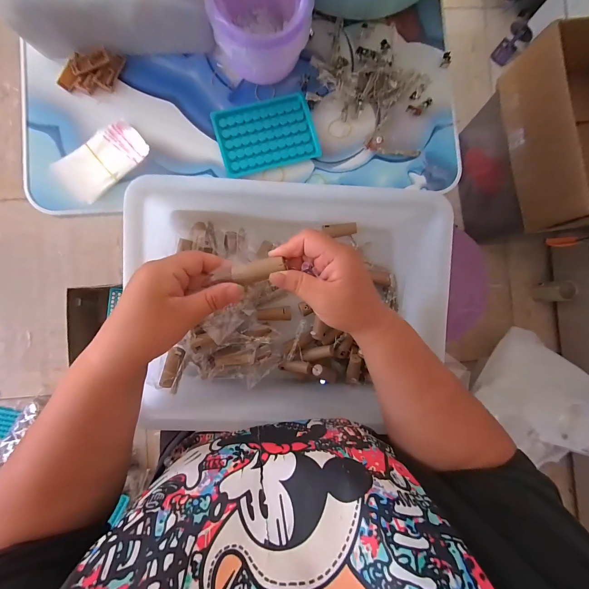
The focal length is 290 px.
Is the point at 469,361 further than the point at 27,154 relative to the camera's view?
Yes

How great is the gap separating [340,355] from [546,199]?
0.591 metres

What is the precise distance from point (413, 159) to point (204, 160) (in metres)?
0.291

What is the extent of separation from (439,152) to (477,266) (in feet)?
1.153

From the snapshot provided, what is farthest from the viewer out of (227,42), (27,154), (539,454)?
(539,454)

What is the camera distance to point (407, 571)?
6.77 inches

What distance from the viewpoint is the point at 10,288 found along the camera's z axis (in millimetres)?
871

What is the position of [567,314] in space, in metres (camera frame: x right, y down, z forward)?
(0.869, 0.063, 0.908)

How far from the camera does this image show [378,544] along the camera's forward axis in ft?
0.617

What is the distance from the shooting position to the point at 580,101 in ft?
2.503

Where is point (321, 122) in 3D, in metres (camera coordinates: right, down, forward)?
(0.038, -0.242, 0.402)

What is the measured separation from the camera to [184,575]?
182 millimetres

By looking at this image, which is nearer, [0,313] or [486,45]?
[0,313]

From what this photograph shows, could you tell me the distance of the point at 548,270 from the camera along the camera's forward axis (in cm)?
94.1

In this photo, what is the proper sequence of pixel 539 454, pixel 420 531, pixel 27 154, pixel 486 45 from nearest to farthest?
pixel 420 531, pixel 27 154, pixel 539 454, pixel 486 45

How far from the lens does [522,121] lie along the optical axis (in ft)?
2.102

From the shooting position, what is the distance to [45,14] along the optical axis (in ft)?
1.075

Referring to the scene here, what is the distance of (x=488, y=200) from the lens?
0.885 meters

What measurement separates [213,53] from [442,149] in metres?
0.348

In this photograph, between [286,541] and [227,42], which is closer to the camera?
[286,541]

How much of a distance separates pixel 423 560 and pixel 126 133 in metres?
0.516

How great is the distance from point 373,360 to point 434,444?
92 millimetres

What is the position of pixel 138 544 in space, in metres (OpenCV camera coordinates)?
(-0.106, 0.170, 0.194)
